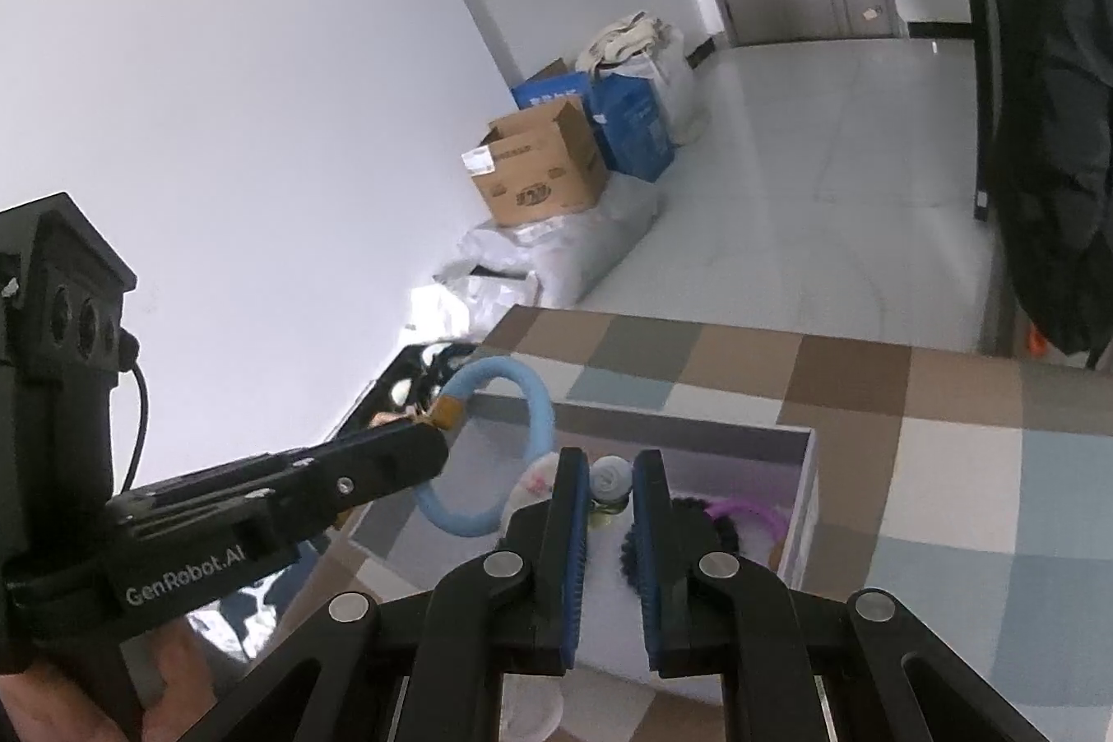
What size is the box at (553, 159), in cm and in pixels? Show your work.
Actual size ≈ 29.1 cm
Endpoints: (477, 186), (596, 145)
Apparent size = √((596 − 477)² + (186 − 145)²) = 126 px
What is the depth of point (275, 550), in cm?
8.7
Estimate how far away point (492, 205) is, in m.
1.154
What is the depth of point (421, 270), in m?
1.117
